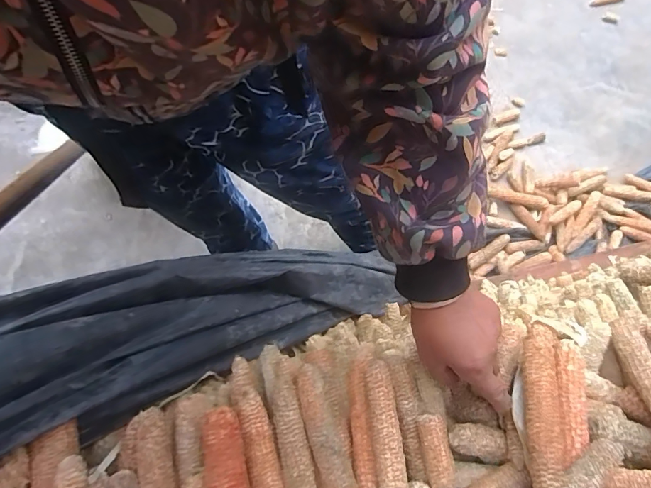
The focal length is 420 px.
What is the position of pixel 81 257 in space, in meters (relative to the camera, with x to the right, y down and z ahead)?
(-0.627, 0.036, 1.209)

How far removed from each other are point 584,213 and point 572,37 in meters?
0.88

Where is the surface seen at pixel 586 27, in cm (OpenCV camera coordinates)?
(104.2, -86.3, 155.8)

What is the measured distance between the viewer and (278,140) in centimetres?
61.5

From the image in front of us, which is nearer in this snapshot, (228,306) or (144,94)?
(144,94)

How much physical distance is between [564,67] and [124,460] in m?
1.76

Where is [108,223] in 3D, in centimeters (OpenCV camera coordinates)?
(-57.7, -5.3, 124.3)

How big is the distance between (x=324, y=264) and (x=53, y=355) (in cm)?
35.3

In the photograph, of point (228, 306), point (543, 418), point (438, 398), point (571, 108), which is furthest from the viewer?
point (571, 108)

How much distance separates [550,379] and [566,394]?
3.0cm

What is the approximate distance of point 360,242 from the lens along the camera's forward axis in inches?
39.83

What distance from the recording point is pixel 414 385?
43.6 cm

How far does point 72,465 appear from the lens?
365 mm

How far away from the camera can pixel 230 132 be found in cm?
58.9

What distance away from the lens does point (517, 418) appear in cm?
39.0

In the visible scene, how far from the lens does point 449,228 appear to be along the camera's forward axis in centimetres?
32.9

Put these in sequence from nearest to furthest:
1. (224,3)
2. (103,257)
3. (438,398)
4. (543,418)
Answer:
1. (224,3)
2. (543,418)
3. (438,398)
4. (103,257)

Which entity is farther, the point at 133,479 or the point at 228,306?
the point at 228,306

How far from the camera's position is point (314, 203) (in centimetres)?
78.4

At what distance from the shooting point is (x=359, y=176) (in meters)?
0.34

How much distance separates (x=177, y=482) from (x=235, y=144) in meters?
0.41

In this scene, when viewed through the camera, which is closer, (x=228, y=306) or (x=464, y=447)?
(x=464, y=447)

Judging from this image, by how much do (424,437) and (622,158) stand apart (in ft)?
4.39
